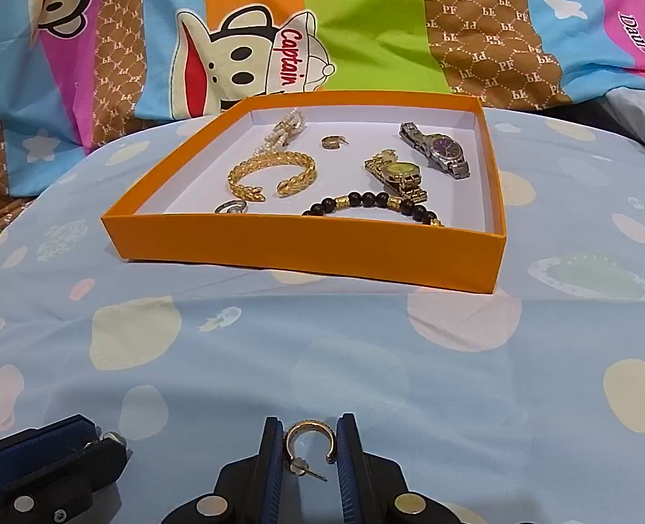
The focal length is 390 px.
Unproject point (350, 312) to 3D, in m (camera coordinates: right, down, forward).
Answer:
(0.012, 0.021, 0.163)

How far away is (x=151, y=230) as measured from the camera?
0.643 ft

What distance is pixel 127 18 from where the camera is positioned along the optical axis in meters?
0.489

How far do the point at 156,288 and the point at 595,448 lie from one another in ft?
0.697

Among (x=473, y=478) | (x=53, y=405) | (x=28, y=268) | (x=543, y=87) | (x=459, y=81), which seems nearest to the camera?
(x=473, y=478)

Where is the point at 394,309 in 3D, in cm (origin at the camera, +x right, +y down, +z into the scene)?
(3.0, 1.9, 16.1)

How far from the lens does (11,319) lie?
0.665 feet

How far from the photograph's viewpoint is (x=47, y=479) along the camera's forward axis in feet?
0.289

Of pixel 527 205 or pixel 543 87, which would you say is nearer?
pixel 527 205

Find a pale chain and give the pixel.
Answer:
(286, 127)

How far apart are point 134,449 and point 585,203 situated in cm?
28.2

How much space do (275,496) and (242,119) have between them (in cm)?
32.9

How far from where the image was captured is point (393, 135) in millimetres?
306

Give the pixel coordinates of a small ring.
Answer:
[330,143]

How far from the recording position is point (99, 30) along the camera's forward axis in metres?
0.504

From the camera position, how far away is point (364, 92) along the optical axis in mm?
320

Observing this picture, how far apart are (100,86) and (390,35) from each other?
1.458 ft

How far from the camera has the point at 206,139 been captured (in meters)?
0.296

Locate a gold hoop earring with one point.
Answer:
(308, 444)

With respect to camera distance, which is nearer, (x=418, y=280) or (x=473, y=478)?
(x=473, y=478)
